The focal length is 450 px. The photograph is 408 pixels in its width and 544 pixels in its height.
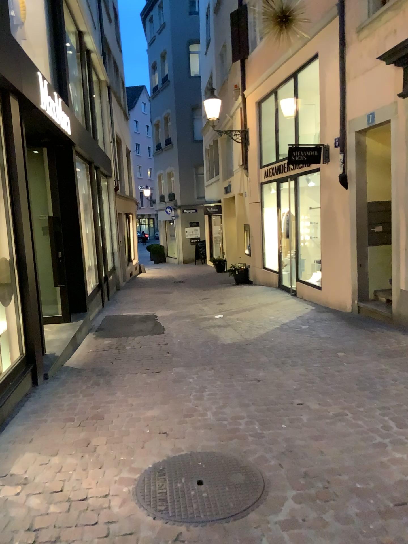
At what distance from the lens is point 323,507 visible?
7.01 ft

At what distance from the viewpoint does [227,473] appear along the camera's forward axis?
8.11 ft

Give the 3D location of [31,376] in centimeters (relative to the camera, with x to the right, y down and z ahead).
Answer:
(-154, 99, 403)

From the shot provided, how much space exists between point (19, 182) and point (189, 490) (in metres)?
2.96

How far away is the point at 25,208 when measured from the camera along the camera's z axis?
410cm

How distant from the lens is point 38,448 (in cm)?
285

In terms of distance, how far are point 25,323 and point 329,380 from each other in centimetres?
278

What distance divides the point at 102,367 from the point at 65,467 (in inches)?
77.8

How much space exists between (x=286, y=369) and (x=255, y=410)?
42.1 inches

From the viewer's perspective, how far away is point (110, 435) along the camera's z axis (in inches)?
118

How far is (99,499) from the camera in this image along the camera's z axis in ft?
7.48

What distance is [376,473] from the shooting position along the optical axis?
2436 millimetres

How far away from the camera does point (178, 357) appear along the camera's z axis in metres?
4.97

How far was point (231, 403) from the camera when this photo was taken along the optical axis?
3525 millimetres

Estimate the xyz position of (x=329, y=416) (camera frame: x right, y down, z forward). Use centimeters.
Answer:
(90, 107, 320)

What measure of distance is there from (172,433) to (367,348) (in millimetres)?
2765

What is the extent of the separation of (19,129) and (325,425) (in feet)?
11.5

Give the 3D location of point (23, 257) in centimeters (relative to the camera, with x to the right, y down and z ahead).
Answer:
(-162, -8, 403)
